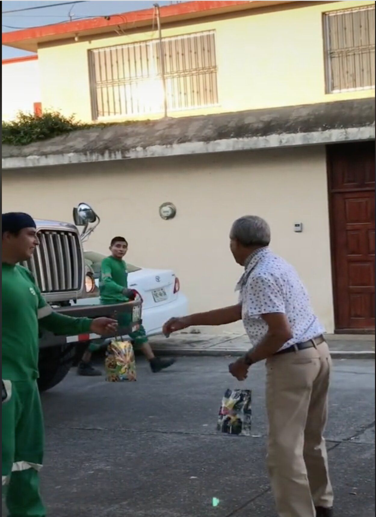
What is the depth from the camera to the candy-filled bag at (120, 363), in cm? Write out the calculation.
Opposite edges: (120, 339), (120, 382)
Real span parallel to the image plane ≈ 35.3 cm
Span in pixels = 382 - 339 = 43 px
Focal length ≈ 840 px
Distance from the camera = focal length · real span / span in pixels = 840 · 35.3 / 43 = 689.6 cm
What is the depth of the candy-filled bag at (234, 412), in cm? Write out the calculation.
Opposite edges: (234, 389), (234, 435)
Real span parallel to the image plane ≈ 25.2 cm
Span in pixels = 435 - 389 = 46 px
Distance from the camera = focal length · real span / span in pixels = 840 · 25.2 / 46 = 460.2 cm
